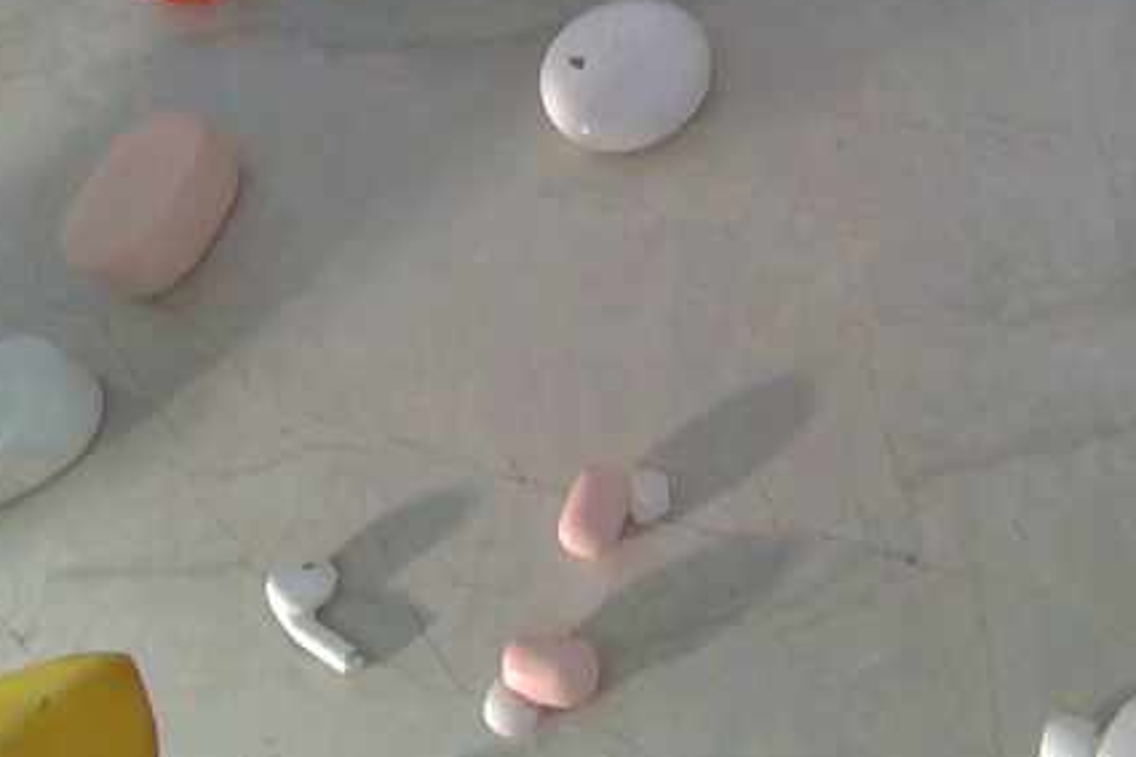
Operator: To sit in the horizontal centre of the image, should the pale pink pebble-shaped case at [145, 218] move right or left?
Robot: Right.
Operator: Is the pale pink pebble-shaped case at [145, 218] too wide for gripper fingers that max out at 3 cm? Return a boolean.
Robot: True
